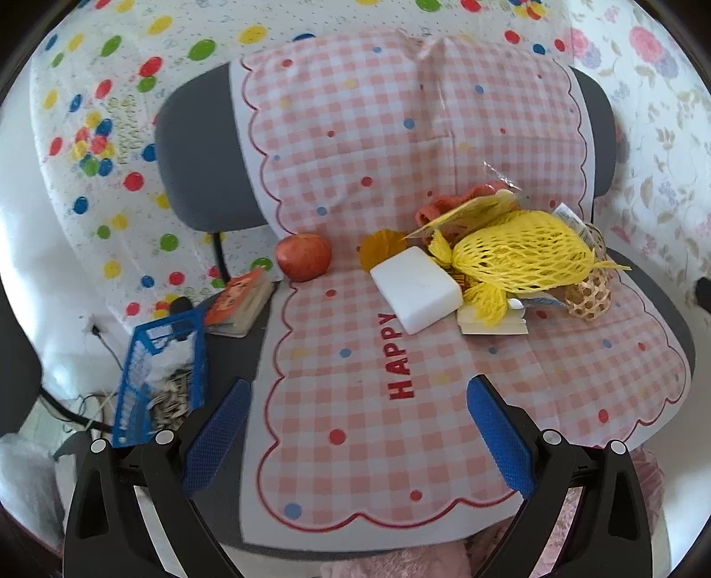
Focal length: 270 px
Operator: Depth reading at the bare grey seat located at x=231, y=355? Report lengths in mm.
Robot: 301
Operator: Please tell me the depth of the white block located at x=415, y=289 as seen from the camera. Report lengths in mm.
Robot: 283
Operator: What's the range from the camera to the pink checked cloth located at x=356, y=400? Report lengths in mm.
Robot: 240
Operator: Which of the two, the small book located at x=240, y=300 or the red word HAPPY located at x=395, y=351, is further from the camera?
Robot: small book
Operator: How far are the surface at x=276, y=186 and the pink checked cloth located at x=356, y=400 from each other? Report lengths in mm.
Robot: 293
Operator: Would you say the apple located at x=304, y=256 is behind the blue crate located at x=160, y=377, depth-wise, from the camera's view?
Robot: Yes.
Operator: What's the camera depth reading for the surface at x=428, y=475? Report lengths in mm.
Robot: 178
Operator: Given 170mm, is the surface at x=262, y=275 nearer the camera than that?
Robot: No.
